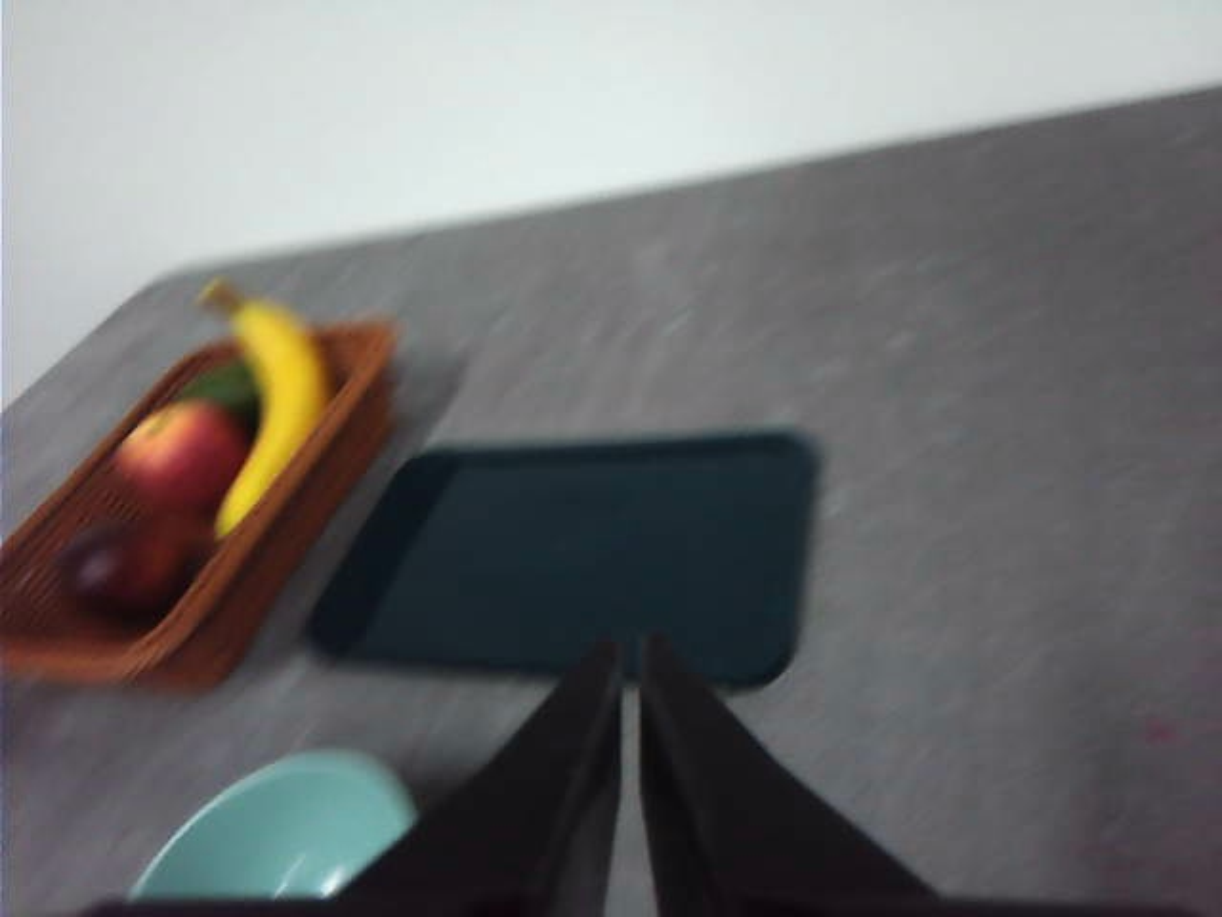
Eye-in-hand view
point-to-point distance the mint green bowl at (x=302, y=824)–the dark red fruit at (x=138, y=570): 20.9 cm.
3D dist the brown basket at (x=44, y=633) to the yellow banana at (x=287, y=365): 21.4 cm.
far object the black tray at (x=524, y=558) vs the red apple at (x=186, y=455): The red apple.
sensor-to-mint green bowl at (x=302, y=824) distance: 35.0 cm.
